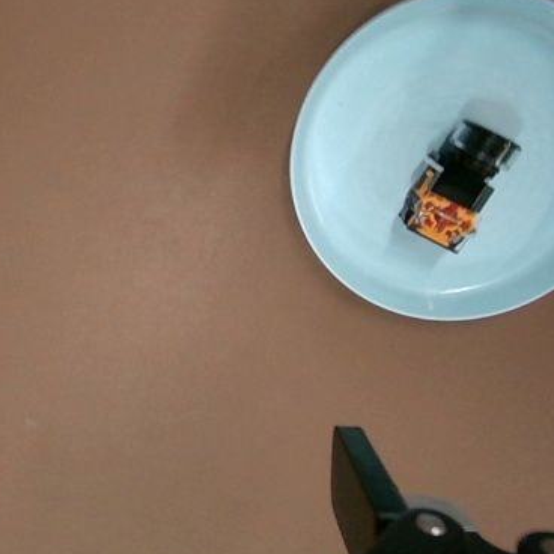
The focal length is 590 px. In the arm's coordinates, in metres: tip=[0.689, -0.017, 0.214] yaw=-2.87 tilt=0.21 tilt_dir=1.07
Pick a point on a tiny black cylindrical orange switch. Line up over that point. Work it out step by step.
Tiny black cylindrical orange switch: pixel (459, 182)
Going straight down, the gripper lands at: (229, 257)
Offset right in the picture ≈ 0.127 m
Offset up in the picture ≈ 0.052 m
Picture right, in the arm's axes = (cos(yaw), sin(yaw)) = (cos(-2.87), sin(-2.87)) = (-0.963, -0.268)
Picture up, in the arm's axes = (-sin(yaw), cos(yaw)) = (0.268, -0.963)
Move = offset right × picture right + offset up × picture up = 0.127 × (-0.963, -0.268) + 0.052 × (0.268, -0.963) = (-0.108, -0.084) m
Target = tip + move = (0.689, -0.017) + (-0.108, -0.084) = (0.581, -0.101) m
Distance to move = √((-0.108)² + (-0.084)²) = 0.137 m
Lined up already (within 0.02 m)? 0.137 ≥ 0.02, so no
